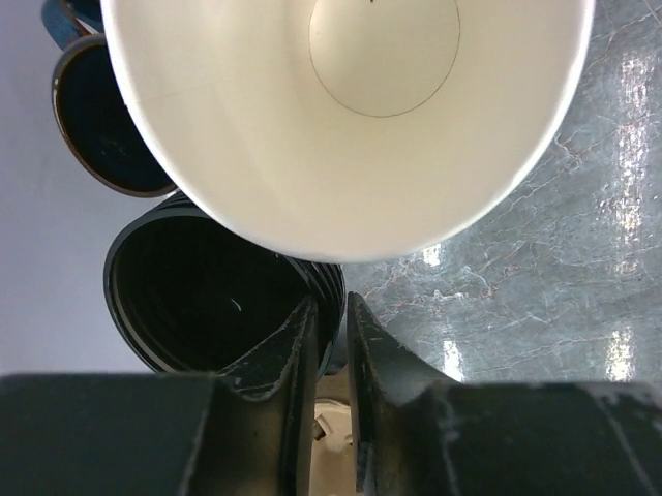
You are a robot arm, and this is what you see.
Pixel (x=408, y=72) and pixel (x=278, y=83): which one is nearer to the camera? pixel (x=278, y=83)
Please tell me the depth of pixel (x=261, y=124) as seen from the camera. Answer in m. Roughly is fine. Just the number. 0.12
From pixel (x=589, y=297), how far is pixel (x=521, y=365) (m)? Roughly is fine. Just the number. 0.07
